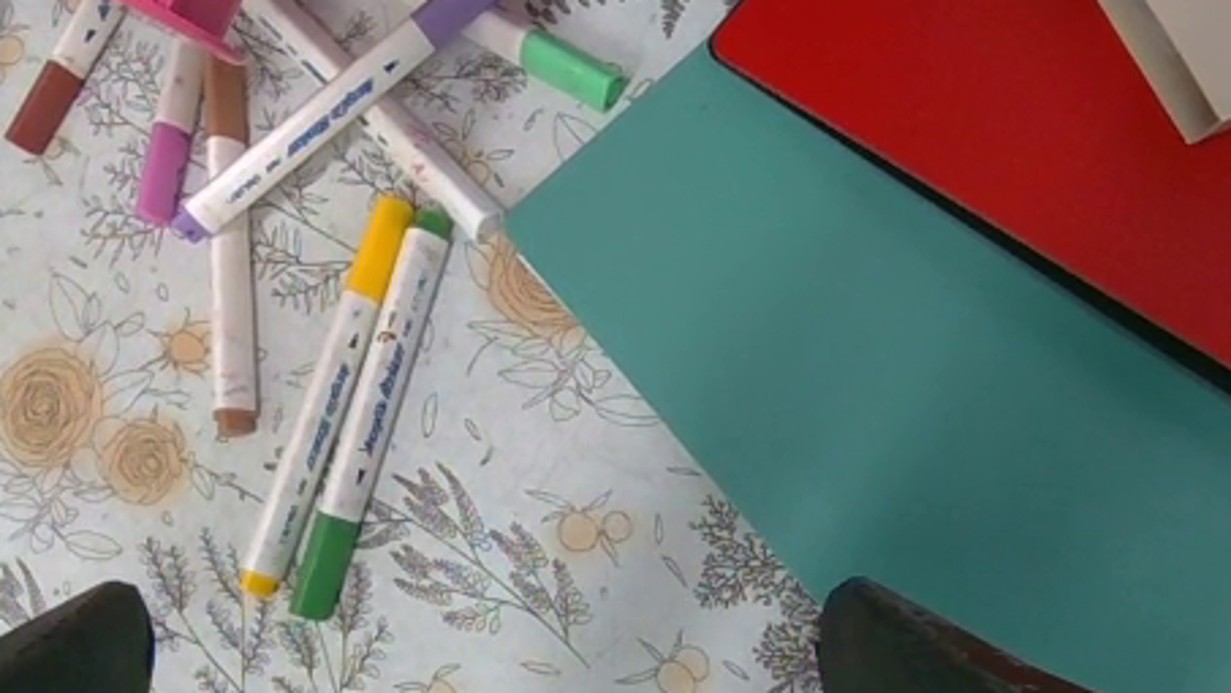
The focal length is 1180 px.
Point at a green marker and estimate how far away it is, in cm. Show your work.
Pixel: (417, 273)
Edge pixels: (306, 619), (439, 210)
Apparent span = √((439 − 306)² + (619 − 210)²) = 430 px
Real span ≈ 12.5 cm
Depth = focal length × real span / apparent span = 1180 × 12.5 / 430 = 34.3 cm
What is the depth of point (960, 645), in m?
0.12
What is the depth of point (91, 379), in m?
0.38
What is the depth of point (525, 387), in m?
0.34
